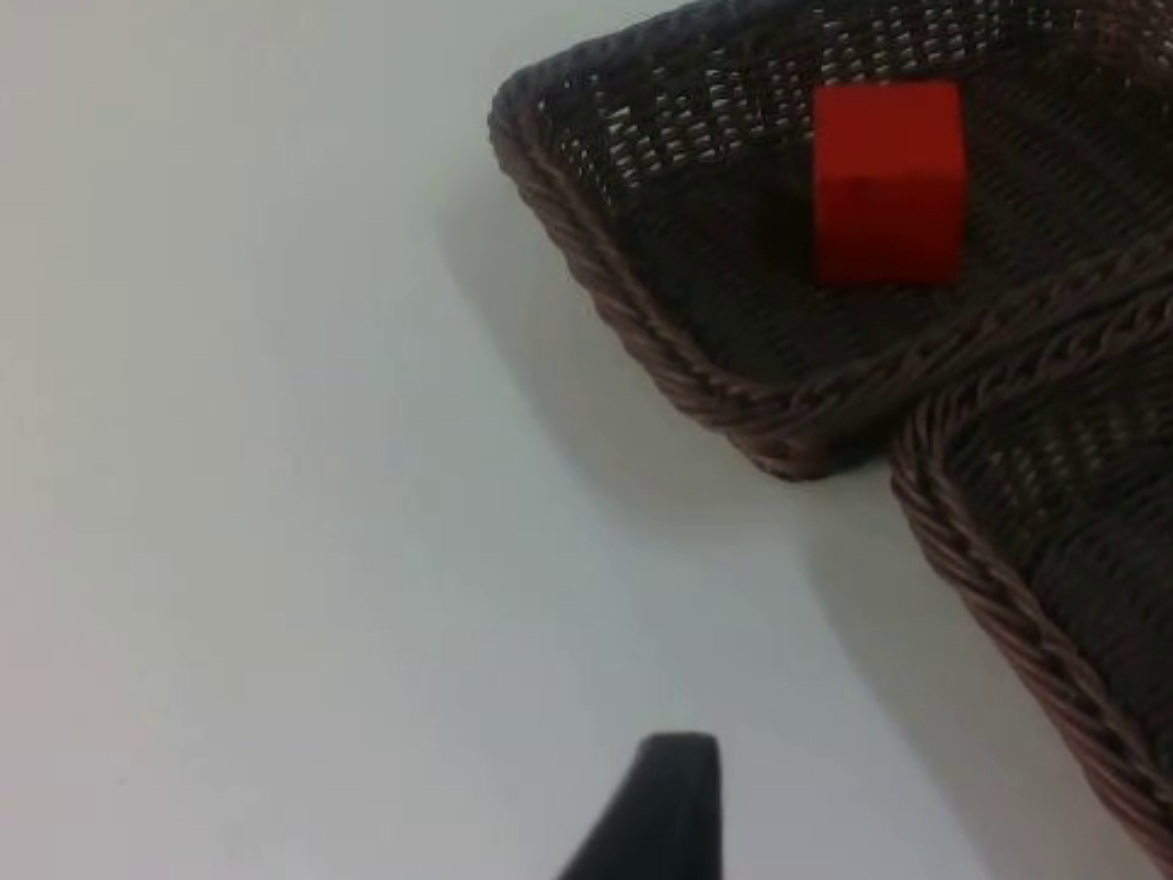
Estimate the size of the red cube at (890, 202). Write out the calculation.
Actual span ≈ 6.6 cm
Endpoints: (890, 86), (890, 282)
Apparent span = 282 - 86 = 196 px
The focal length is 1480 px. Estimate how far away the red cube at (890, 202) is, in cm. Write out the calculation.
Depth = focal length * actual span / apparent span = 1480 * 6.6 / 196 = 49.8 cm
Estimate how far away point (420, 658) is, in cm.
44.7
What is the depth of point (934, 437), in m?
0.418
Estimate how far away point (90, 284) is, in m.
0.551
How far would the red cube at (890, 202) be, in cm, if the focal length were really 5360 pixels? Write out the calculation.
Depth = focal length * actual span / apparent span = 5360 * 6.6 / 196 = 180.5 cm
